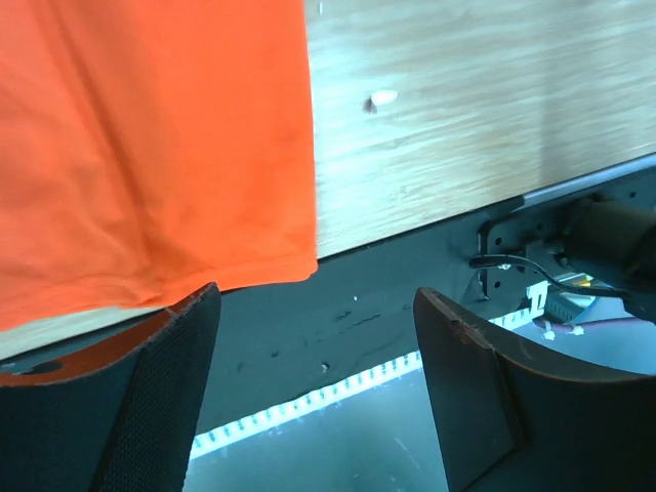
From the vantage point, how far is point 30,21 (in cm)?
17.7

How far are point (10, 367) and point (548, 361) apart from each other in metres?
0.28

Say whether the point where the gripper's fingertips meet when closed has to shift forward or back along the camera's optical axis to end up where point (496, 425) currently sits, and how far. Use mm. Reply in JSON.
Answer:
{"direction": "back", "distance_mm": 66}

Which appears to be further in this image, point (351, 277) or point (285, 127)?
point (351, 277)

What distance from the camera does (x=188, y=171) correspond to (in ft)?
0.72

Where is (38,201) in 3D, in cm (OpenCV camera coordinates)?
(-14.7, -2.4, 20.2)

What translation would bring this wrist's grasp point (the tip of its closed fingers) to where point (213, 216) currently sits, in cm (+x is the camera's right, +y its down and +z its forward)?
(-6.3, -3.6, 8.1)

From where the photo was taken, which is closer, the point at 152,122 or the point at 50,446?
the point at 50,446

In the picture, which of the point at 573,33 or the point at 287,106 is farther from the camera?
the point at 573,33

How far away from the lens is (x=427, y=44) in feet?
0.79

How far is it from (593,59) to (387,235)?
0.642ft

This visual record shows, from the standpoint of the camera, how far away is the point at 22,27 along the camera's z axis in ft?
0.58

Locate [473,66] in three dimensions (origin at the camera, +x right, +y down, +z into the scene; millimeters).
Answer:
(93, -117, 257)

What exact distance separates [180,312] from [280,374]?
192 mm

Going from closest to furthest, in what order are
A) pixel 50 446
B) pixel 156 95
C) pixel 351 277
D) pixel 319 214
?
pixel 50 446 → pixel 156 95 → pixel 319 214 → pixel 351 277

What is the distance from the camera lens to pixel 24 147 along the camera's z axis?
0.633ft

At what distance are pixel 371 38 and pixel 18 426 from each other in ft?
0.78

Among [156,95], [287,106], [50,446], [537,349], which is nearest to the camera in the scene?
[50,446]

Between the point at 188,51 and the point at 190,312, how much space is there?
147 millimetres

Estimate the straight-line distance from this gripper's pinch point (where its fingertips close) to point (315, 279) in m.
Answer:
0.13

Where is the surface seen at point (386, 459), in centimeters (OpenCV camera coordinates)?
(5.4, 19.8, 37.3)

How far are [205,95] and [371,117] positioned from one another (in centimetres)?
9.8

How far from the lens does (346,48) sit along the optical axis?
22.7 cm

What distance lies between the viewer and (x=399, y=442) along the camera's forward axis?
14.57 inches

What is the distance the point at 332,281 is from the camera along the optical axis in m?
0.28

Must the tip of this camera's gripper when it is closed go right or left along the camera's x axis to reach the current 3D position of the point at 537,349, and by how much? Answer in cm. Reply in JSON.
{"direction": "right", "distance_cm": 5.1}

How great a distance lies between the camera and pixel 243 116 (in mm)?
220
